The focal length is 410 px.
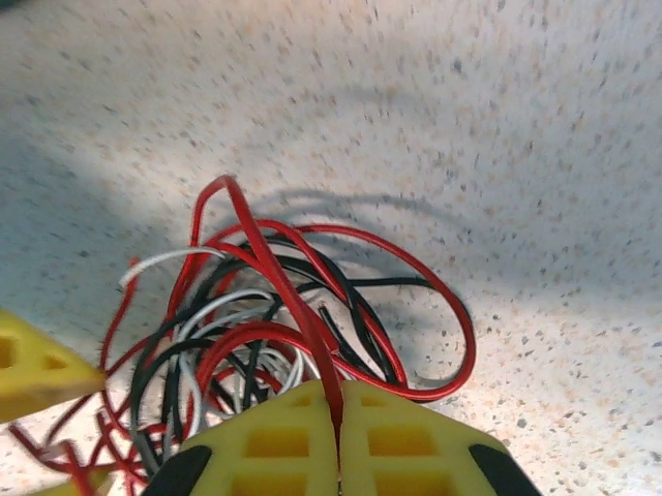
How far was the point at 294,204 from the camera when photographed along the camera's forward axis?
0.557ft

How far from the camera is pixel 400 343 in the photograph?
0.167m

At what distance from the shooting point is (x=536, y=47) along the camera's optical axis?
15.3 centimetres

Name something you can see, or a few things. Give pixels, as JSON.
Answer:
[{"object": "red cable", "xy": [220, 186]}]

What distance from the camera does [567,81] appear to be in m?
0.152

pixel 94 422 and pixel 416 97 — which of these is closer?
pixel 416 97

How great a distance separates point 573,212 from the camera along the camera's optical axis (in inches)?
6.08

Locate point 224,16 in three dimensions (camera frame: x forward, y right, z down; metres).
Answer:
(0.170, -0.045, -0.100)

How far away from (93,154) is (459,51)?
6.43 inches

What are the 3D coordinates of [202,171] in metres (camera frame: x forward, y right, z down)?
(0.175, -0.056, -0.035)

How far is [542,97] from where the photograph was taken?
154 millimetres

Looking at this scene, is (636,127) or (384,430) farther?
(636,127)

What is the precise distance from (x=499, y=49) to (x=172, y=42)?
5.33 inches

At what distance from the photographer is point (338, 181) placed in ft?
0.546

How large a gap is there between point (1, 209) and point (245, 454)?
19.7cm

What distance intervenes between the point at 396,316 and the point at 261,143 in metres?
0.092

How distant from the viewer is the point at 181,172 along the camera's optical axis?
17.6 centimetres

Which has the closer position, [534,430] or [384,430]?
[384,430]
